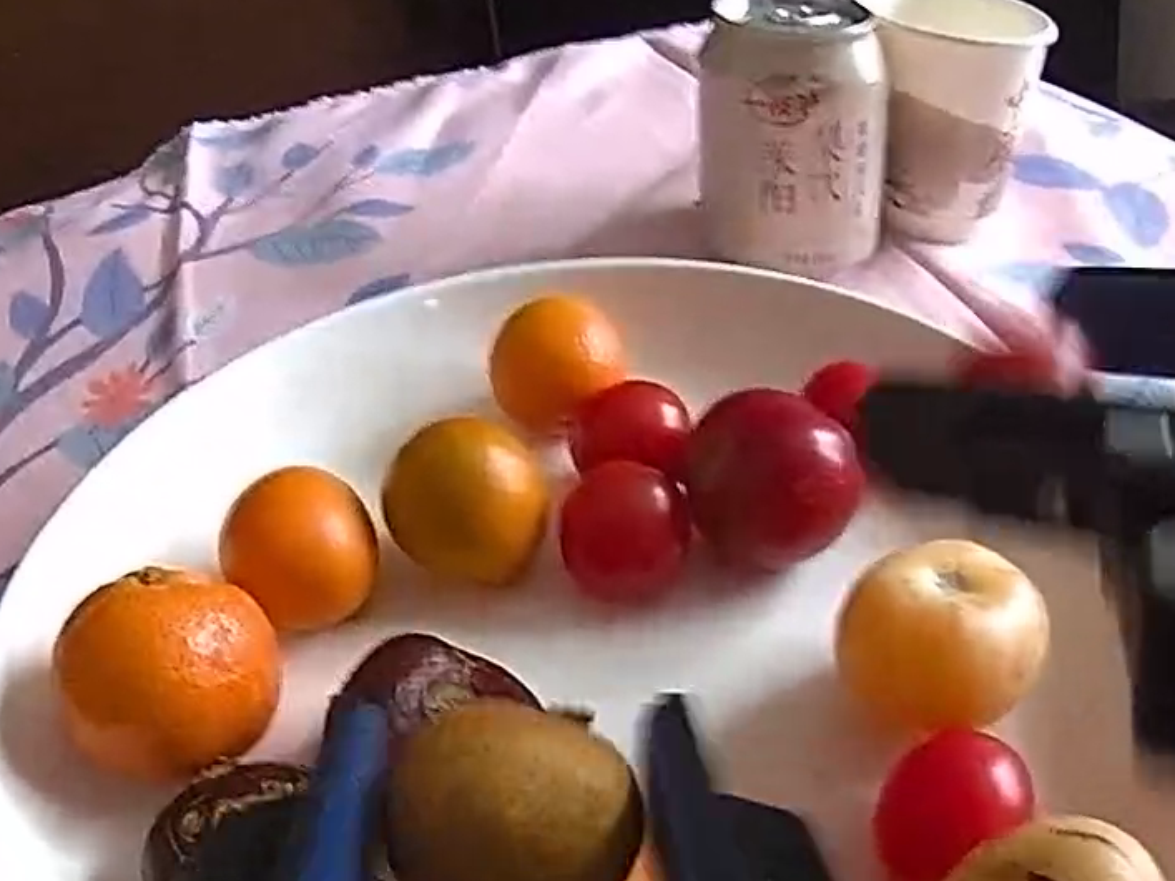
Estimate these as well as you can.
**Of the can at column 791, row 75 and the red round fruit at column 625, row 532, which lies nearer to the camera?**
the red round fruit

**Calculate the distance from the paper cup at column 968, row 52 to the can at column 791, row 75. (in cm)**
6.5 centimetres

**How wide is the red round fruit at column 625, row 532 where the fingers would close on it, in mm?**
29 millimetres

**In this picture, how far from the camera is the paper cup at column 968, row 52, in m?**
0.289 metres

